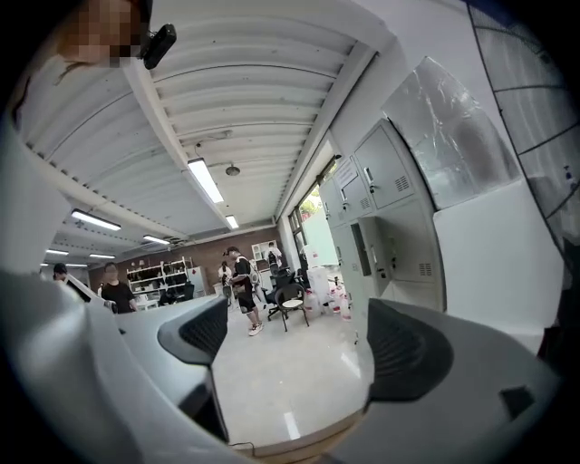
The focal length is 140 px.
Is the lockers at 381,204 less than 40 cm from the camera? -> nope
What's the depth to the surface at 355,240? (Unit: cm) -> 101.9 cm
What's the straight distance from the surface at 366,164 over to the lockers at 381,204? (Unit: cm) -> 27.1 cm
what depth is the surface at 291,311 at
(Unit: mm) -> 2713 mm
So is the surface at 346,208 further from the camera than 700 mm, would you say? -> yep
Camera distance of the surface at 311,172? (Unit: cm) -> 241.7 cm
